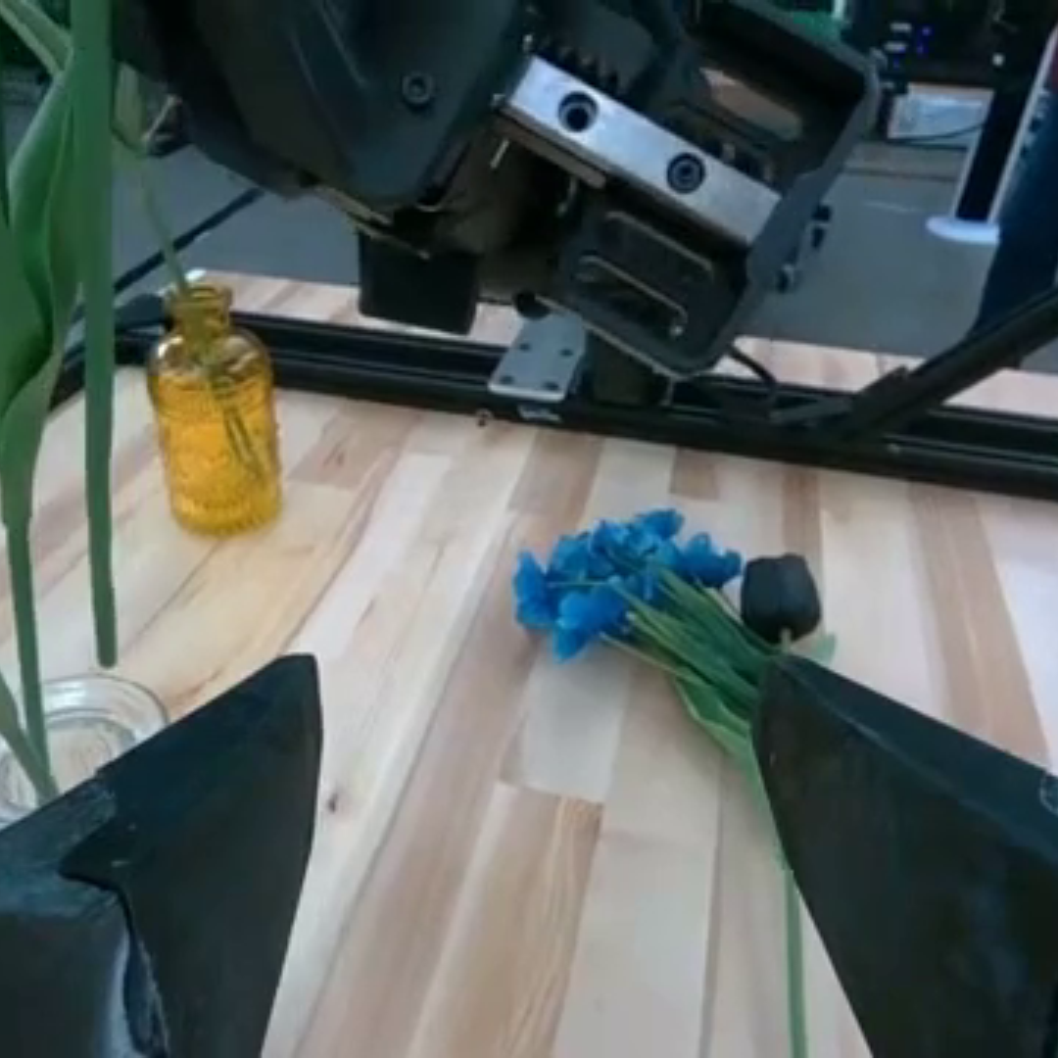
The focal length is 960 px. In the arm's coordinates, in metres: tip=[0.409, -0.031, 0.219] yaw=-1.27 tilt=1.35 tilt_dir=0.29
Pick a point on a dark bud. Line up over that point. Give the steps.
Dark bud: at (777, 598)
Spot straight below the gripper: below the image
Offset right in the image ≈ 0.143 m
Offset up in the image ≈ 0.263 m
Image right, in the arm's axes = (cos(yaw), sin(yaw)) = (cos(-1.27), sin(-1.27)) = (0.296, -0.955)
Image up, in the arm's axes = (-sin(yaw), cos(yaw)) = (0.955, 0.296)
Move = offset right × image right + offset up × image up = 0.143 × (0.296, -0.955) + 0.263 × (0.955, 0.296) = (0.293, -0.059) m
Target = tip + move = (0.409, -0.031) + (0.293, -0.059) = (0.702, -0.090) m
Distance to move = √(0.293² + (-0.059)²) = 0.299 m
Lined up before moving (within 0.02 m)? 0.299 ≥ 0.02, so no
